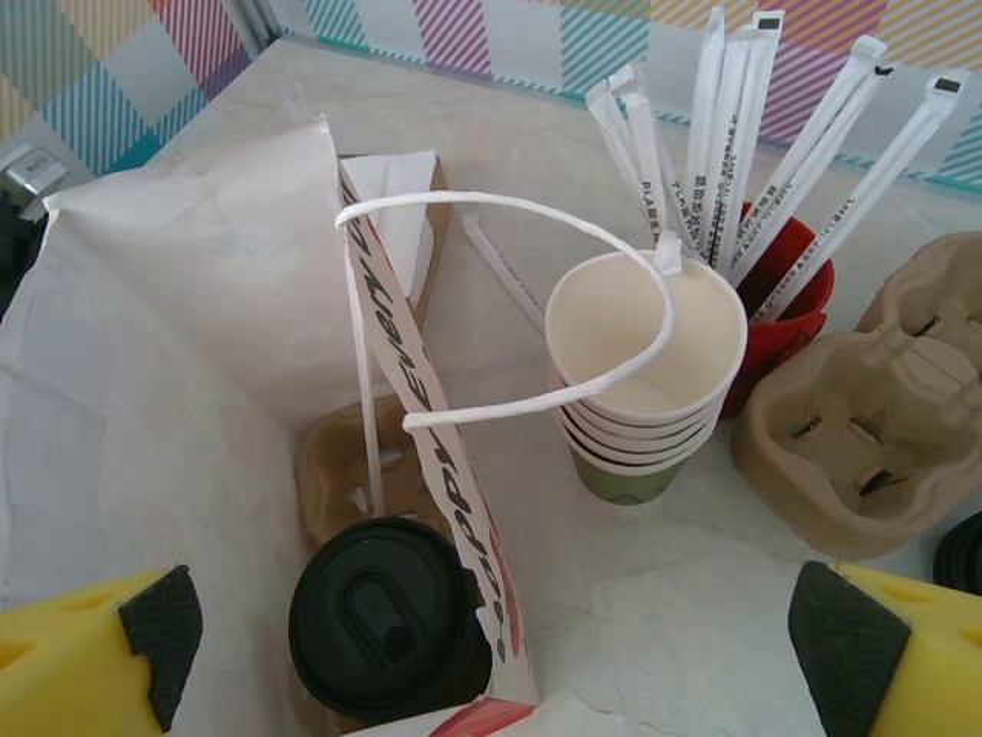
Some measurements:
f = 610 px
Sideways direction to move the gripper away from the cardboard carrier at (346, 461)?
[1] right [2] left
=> [1]
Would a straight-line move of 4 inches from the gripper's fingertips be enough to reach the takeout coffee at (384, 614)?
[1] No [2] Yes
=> [1]
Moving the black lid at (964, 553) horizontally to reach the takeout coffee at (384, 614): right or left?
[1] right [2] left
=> [2]
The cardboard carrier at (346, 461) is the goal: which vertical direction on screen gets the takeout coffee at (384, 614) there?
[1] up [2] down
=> [1]
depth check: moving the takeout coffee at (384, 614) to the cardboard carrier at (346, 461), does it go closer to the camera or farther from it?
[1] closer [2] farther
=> [2]
